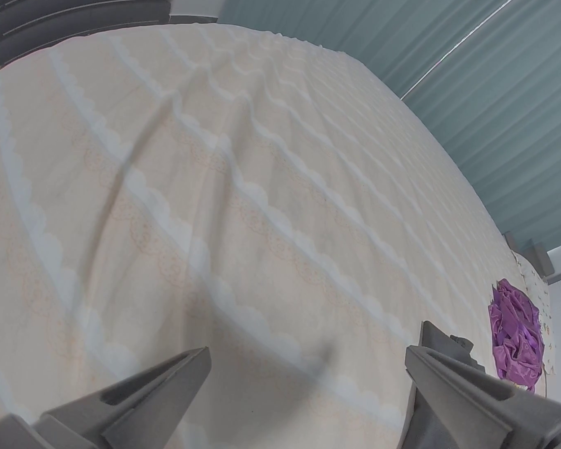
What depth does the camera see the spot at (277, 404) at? It's roughly 102 millimetres from the lens.
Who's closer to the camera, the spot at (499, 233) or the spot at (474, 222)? The spot at (474, 222).
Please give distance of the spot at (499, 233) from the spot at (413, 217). Around 1209 millimetres.
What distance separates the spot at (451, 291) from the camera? Roughly 257 millimetres from the viewpoint.
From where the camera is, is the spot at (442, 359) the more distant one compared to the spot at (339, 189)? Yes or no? no
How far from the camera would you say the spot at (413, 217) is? Around 296 millimetres.
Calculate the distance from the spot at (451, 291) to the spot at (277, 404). It comes to 313 millimetres.
